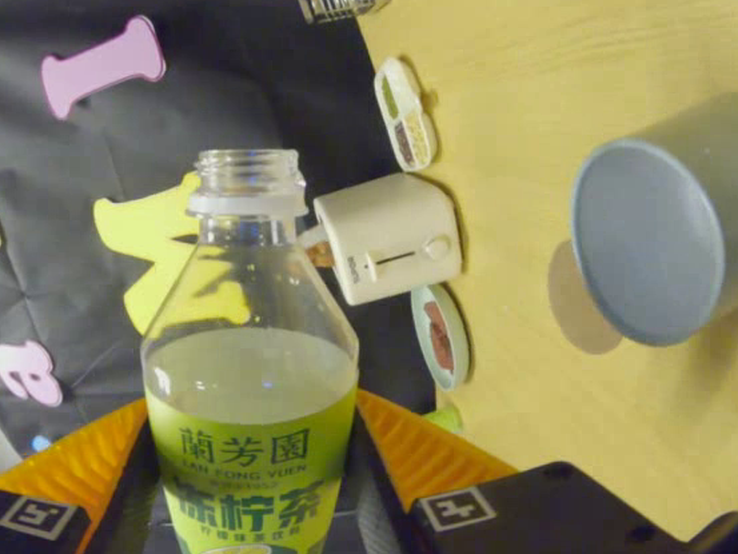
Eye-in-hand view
Depth estimate for the cream toaster near <387, 239>, please. I need it in cm. Leave out the unit. 47.9
If I'm looking through this camera, how far away is the small cream tray near <405, 114> (cm)? Leave out the unit. 49.6
Could you estimate how far point <46, 318> is from the camera (cm)? Leave out the unit. 79.7
